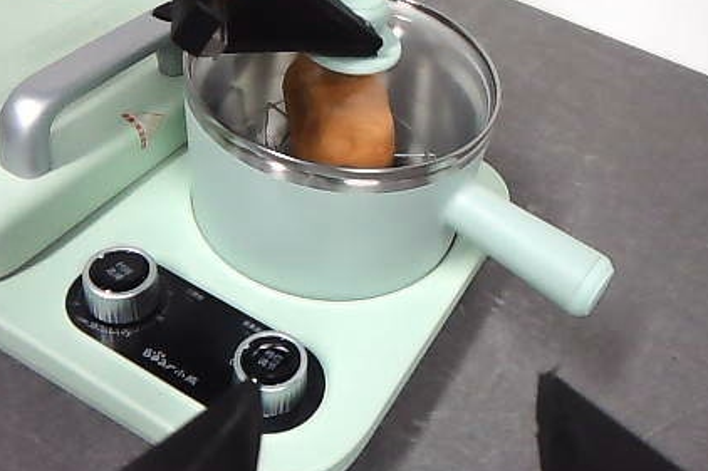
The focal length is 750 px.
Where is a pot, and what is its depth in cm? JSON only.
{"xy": [311, 230], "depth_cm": 35.6}
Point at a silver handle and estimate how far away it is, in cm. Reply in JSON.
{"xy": [42, 96], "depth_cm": 35.5}
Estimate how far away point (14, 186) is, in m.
0.362
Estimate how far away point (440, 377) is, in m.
0.431
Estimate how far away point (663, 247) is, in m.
0.541
